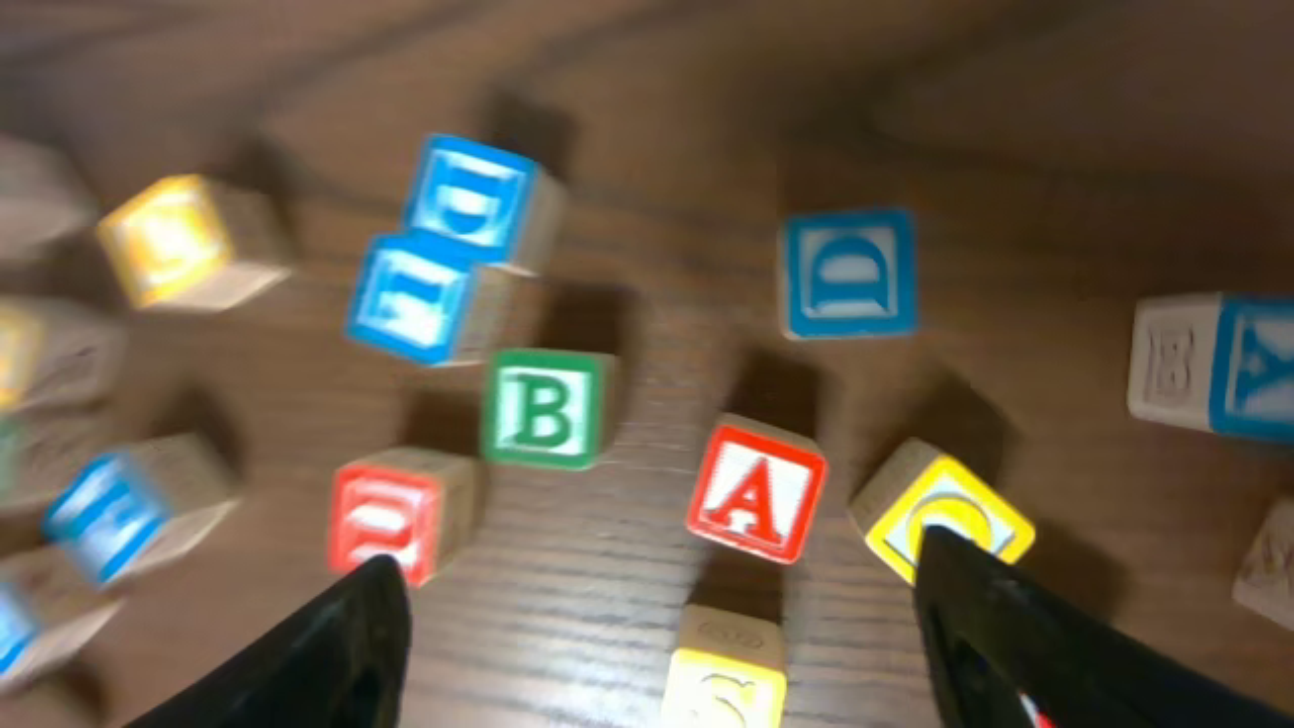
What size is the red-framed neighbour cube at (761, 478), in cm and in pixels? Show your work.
Real span ≈ 3.2 cm
Edges: (738, 548), (778, 429)
Span in pixels = √((778 − 738)² + (548 − 429)²) = 126 px
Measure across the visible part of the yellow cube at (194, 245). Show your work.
Real span ≈ 4.2 cm
Edges: (162, 180), (225, 306)
Span in pixels = √((225 − 162)² + (306 − 180)²) = 141 px
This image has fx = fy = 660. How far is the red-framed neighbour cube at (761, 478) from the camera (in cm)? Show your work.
Depth = focal length × real span / span in pixels = 660 × 3.2 / 126 = 16.8 cm
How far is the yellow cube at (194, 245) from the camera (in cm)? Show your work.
Depth = focal length × real span / span in pixels = 660 × 4.2 / 141 = 19.7 cm
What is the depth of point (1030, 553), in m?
0.18
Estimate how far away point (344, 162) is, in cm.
21.5
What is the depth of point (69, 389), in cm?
21.7
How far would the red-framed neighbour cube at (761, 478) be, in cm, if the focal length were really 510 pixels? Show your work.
Depth = focal length × real span / span in pixels = 510 × 3.2 / 126 = 13.0 cm
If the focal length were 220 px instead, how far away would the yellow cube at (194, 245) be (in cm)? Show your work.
Depth = focal length × real span / span in pixels = 220 × 4.2 / 141 = 6.6 cm
